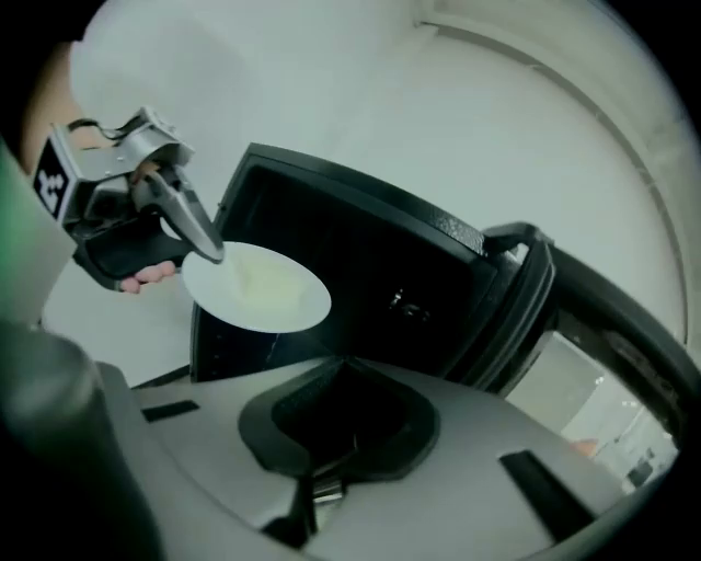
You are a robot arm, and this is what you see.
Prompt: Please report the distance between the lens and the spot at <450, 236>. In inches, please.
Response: I'd estimate 5.2 in.

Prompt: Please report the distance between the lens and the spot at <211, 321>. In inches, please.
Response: I'd estimate 10.5 in.

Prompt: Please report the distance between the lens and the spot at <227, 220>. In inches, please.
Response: I'd estimate 8.1 in.

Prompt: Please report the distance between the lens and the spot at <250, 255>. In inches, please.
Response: I'd estimate 6.3 in.

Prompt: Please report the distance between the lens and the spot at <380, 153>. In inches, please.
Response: I'd estimate 21.6 in.

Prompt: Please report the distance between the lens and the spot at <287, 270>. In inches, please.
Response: I'd estimate 6.8 in.

